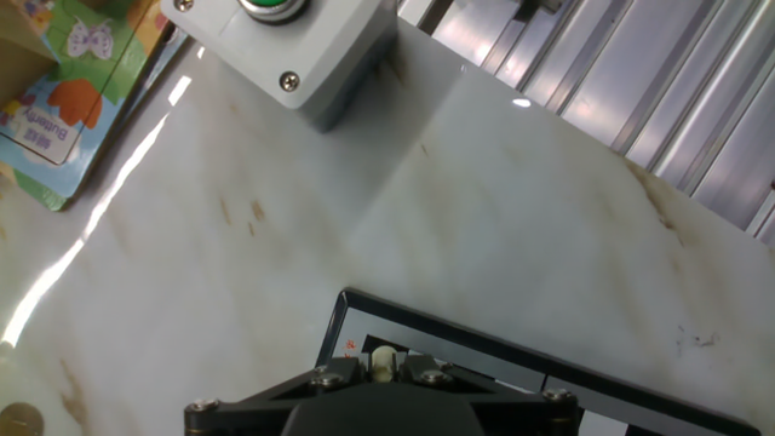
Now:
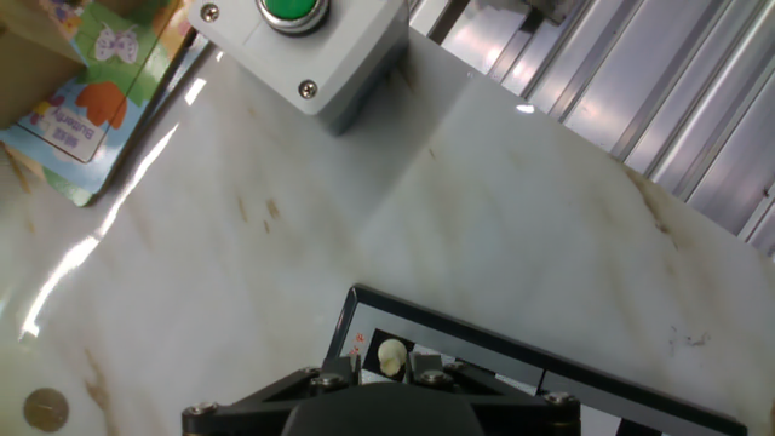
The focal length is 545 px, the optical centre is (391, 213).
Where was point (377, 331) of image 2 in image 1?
[369, 337]
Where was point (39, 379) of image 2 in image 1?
[13, 393]
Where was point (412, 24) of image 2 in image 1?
[400, 14]
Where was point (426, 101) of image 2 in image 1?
[417, 95]
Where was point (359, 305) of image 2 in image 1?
[349, 310]
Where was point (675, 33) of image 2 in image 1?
[675, 20]
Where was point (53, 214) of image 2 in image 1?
[27, 220]
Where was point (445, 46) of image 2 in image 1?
[436, 37]
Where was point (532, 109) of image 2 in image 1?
[528, 103]
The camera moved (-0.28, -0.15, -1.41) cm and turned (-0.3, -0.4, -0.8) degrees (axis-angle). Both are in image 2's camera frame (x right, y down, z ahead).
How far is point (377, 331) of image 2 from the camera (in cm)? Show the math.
In image 1: (369, 337)
Lens distortion: small
Without the rotation = (369, 337) rotated by (0.3, 0.4, 0.8) degrees = (371, 334)
Disparity in x = 371 − 377 = -6 px, too small to triangulate
Estimated depth ≈ 28.9 cm
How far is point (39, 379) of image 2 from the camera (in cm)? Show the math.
In image 1: (13, 393)
Lens distortion: small
Without the rotation = (13, 393) rotated by (0.3, 0.4, 0.8) degrees = (17, 384)
Disparity in x = 17 − 39 = -22 px
Pixels from centre = 17 − 391 = -374 px
Depth = (focal length × move right − pixels from centre × move ahead) ÷ disparity = (545 × (-0.28) − (-374) × (-1.41)) ÷ (-22) = (-152.6 − 527.34) ÷ (-22) = -679.94 ÷ (-22) = 30.9 cm
